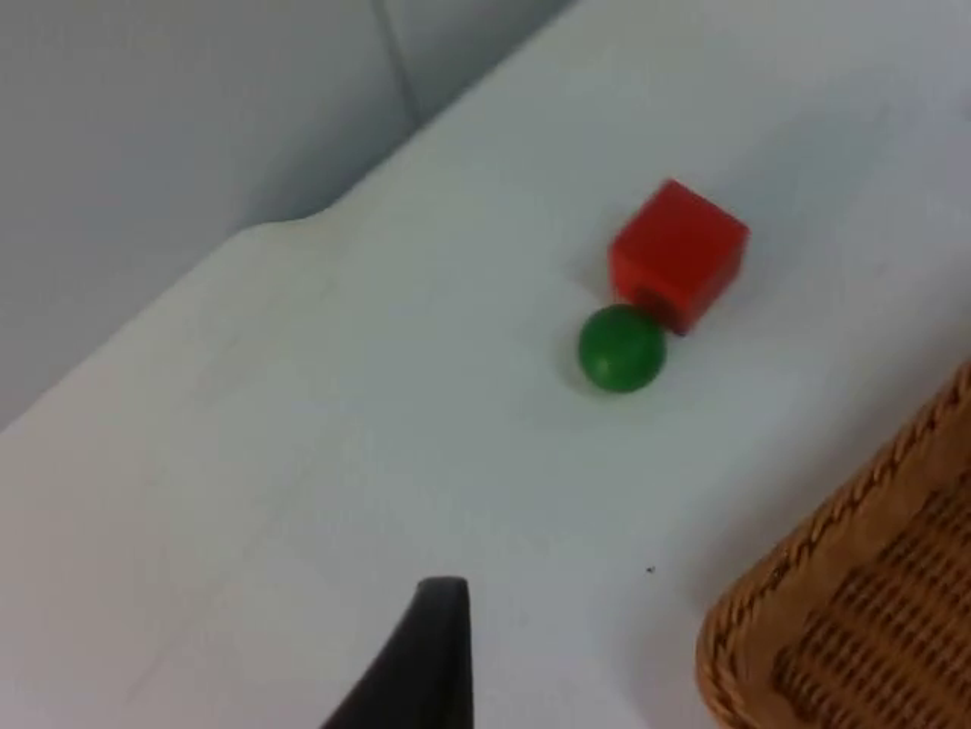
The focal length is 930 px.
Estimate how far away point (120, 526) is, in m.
0.494
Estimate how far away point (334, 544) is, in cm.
47.1
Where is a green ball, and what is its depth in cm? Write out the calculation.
Location: (624, 347)
Opposite edges: (583, 325), (656, 374)
Span in the image = √((656 − 583)² + (374 − 325)²) = 88 px
True span ≈ 4.3 cm
Depth = focal length × true span ÷ span in the image = 930 × 4.3 ÷ 88 = 45.4 cm
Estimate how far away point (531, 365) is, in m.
0.492
